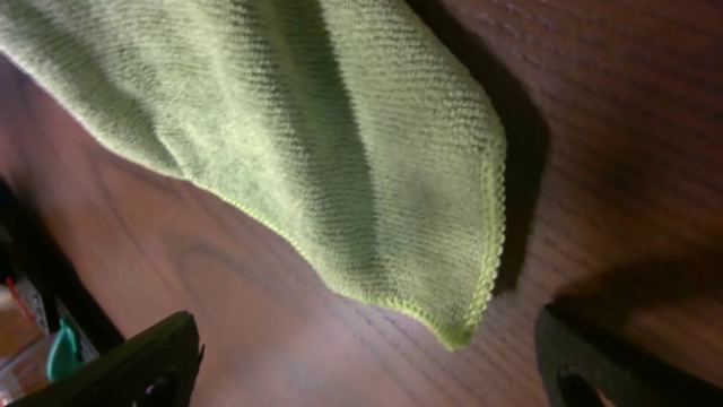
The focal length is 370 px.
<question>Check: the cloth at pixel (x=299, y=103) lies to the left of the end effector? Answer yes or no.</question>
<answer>Yes.</answer>
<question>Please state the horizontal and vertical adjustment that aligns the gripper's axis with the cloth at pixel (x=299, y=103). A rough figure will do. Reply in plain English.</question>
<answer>To center the cloth at pixel (x=299, y=103) on the tool axis, the gripper moves 2 cm left and 5 cm up.</answer>
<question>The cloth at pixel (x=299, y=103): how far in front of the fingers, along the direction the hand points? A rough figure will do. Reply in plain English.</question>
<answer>The cloth at pixel (x=299, y=103) lies ahead of the gripper tips, along the gripper axis, by 3 cm.</answer>
